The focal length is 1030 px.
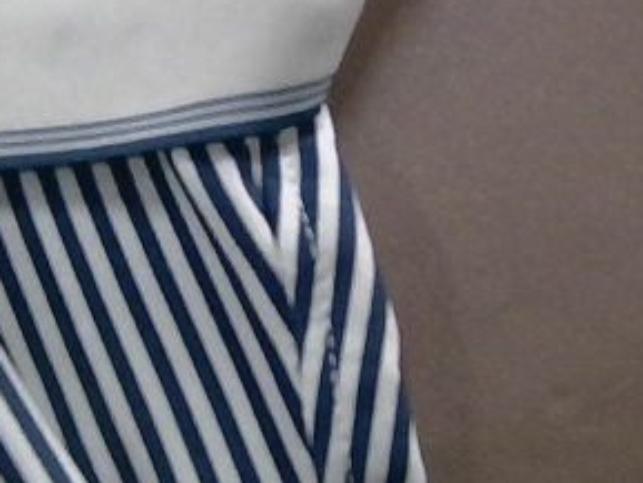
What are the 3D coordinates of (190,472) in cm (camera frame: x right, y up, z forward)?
(-2.0, -3.6, 15.7)

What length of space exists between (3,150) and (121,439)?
52 mm

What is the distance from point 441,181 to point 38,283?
67 mm

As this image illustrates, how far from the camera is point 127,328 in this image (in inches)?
6.42

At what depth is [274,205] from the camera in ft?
0.539

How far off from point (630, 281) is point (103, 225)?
8.3 cm

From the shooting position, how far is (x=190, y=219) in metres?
0.165

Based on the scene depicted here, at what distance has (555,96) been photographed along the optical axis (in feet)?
0.552

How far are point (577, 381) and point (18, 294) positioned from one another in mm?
90

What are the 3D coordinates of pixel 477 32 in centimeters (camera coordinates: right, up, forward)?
(2.5, 3.3, 17.2)

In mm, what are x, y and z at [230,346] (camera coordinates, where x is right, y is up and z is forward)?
(-14, -16, 161)

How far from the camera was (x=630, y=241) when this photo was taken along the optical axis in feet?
0.532

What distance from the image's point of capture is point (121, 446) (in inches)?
6.27

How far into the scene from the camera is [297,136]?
168 millimetres

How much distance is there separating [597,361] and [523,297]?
0.048 feet

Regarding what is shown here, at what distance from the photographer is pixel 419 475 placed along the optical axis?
6.13 inches

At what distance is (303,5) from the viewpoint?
167 mm

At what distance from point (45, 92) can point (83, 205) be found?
20 mm
